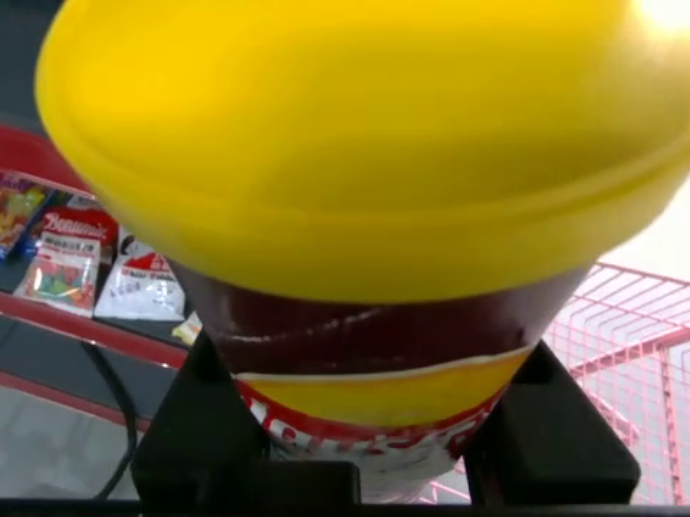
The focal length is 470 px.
<question>In terms of depth, which comes first from the camera: pixel x=63, y=372 or pixel x=667, y=354?
(A) pixel x=667, y=354
(B) pixel x=63, y=372</question>
<answer>(A) pixel x=667, y=354</answer>
<question>the depth at pixel x=105, y=425?
(A) 102 cm
(B) 211 cm</question>
<answer>(A) 102 cm</answer>
<question>closer to camera: pixel x=7, y=42 or pixel x=88, y=354?
(A) pixel x=88, y=354
(B) pixel x=7, y=42</question>
<answer>(B) pixel x=7, y=42</answer>
<question>how far apart pixel x=667, y=354 and pixel x=40, y=341
(A) 123 cm
(B) 463 cm
(C) 63 cm
(D) 238 cm</question>
<answer>(A) 123 cm</answer>
<question>Does pixel x=40, y=341 fall at a range of less than 53 cm from the camera?
(A) Yes
(B) No</question>
<answer>(B) No</answer>
<question>What is the distance between the camera and pixel x=66, y=375?
(A) 351 cm
(B) 189 cm
(C) 54 cm
(D) 101 cm</question>
<answer>(D) 101 cm</answer>
<question>Calculate the distance from pixel x=63, y=372 to pixel x=105, y=425.
(A) 15 cm
(B) 9 cm</question>
<answer>(A) 15 cm</answer>
